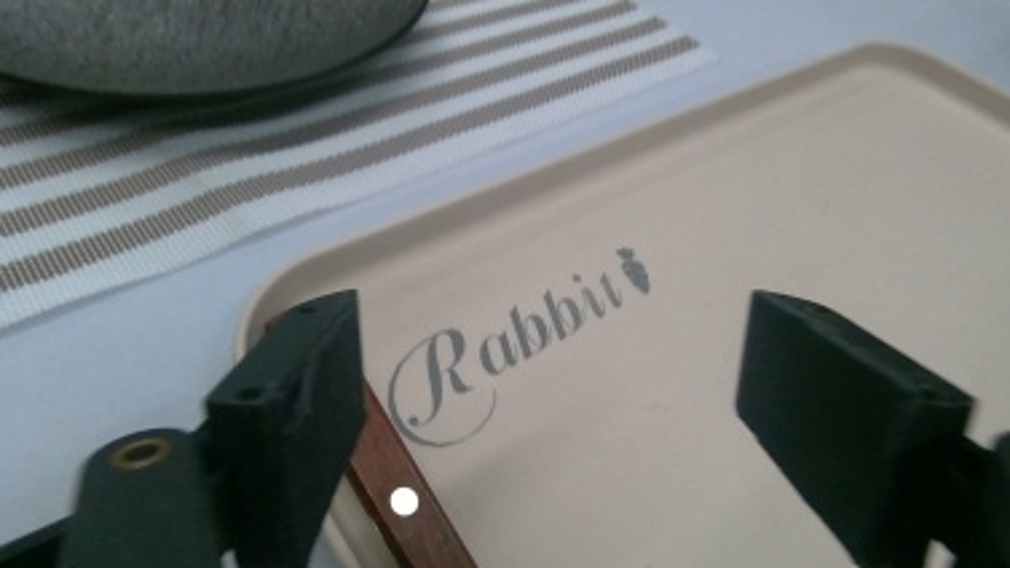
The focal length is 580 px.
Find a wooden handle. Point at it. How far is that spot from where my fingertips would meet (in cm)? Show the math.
Where the fingertips would meet: pixel (544, 332), depth ≈ 11.2 cm
Wooden handle: pixel (424, 542), depth ≈ 12.3 cm
Forward = object depth - fingertip depth = 12.3 - 11.2 = 1.1 cm
Right of the fingertips ≈ -2.4 cm
Down from the fingertips ≈ 4.5 cm
Total distance = sqrt(forward^2 + right^2 + down^2) = sqrt(1.1^2 + (-2.4)^2 + 4.5^2) = 5.2 cm
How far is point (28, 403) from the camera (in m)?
0.14
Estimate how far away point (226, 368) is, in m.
0.16
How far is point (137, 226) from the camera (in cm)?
18.3
